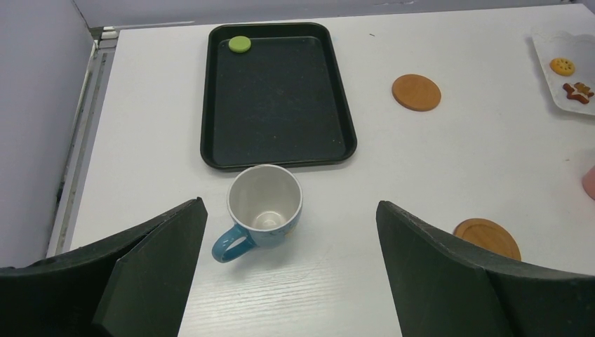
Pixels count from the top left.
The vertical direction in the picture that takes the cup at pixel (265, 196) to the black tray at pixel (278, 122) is up.
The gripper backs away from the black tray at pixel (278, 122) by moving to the right.
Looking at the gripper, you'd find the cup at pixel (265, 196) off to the left in this shot.
